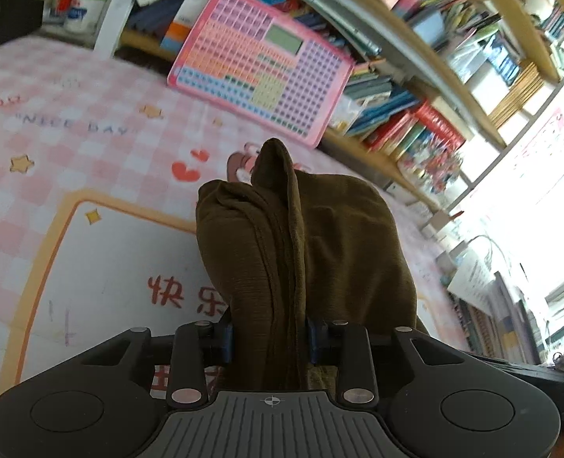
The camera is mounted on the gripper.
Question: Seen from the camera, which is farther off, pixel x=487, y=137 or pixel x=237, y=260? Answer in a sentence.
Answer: Pixel x=487, y=137 is further away.

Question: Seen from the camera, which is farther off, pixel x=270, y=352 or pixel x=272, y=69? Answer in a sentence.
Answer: Pixel x=272, y=69 is further away.

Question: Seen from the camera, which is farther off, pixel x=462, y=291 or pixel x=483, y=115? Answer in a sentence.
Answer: Pixel x=483, y=115 is further away.

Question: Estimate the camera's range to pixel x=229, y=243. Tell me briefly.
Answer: 14.0 centimetres.

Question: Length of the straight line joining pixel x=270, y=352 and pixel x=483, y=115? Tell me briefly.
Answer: About 76.2 centimetres, straight-line.

